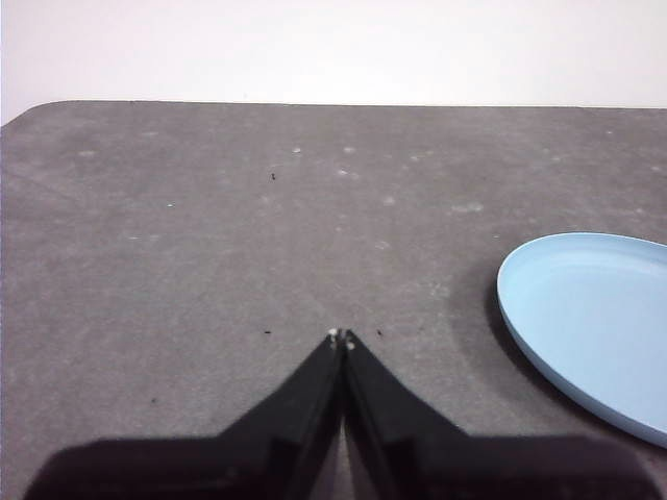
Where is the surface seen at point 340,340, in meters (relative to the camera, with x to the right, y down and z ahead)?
(0.000, 0.023, 0.124)

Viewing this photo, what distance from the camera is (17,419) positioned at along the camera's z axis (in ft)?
0.800

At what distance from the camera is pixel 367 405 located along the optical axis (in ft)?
0.291

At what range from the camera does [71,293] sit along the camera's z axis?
1.085ft

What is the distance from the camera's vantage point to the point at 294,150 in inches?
22.82

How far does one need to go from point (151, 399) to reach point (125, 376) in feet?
0.083

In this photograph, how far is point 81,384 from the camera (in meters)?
0.264

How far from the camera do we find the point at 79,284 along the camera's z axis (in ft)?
1.112

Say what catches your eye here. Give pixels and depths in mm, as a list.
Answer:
- plate [594, 318]: 328 mm

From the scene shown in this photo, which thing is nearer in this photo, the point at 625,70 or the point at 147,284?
the point at 147,284

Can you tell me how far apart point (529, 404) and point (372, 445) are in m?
0.220

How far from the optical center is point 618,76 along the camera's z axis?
0.778 metres

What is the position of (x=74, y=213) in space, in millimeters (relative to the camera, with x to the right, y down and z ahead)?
(-238, -34, 425)

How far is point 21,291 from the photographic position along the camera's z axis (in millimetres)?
329

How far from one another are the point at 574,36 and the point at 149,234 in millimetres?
697

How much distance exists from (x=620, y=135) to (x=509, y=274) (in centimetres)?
47.9

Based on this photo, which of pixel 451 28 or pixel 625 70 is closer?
pixel 451 28

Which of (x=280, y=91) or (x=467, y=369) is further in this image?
(x=280, y=91)
